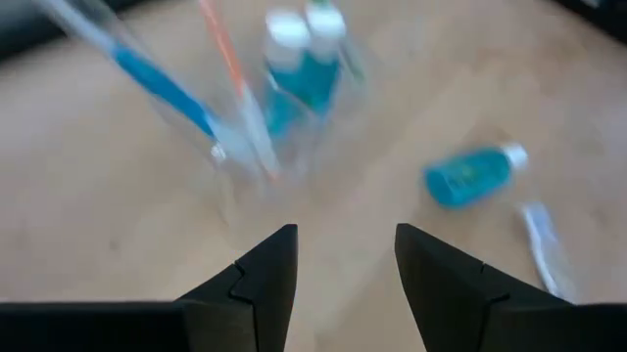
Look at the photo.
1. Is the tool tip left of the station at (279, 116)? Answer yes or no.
No
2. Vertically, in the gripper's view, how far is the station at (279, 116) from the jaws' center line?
Up 2.1 cm
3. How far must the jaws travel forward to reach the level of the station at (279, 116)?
12.3 cm
